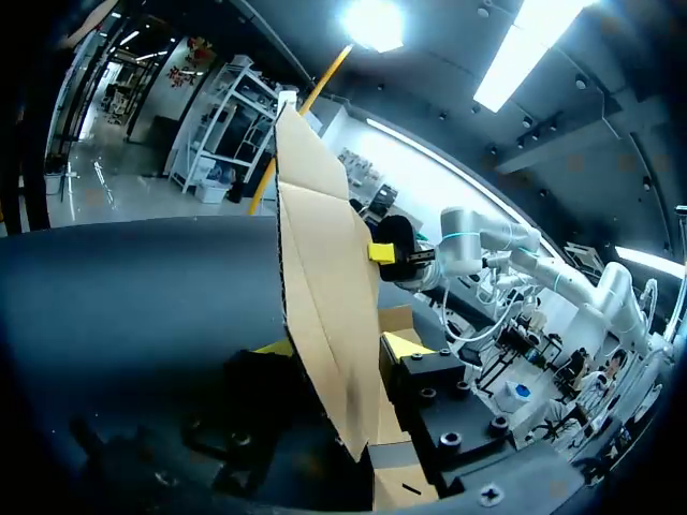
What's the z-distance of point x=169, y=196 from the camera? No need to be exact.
200 cm.
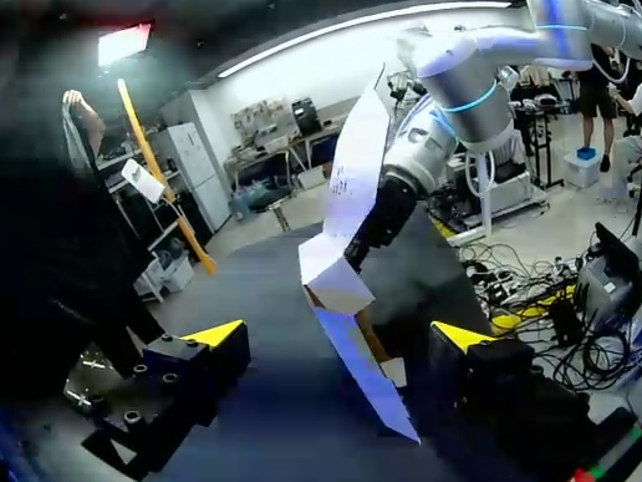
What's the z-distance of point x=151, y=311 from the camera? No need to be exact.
255 cm.
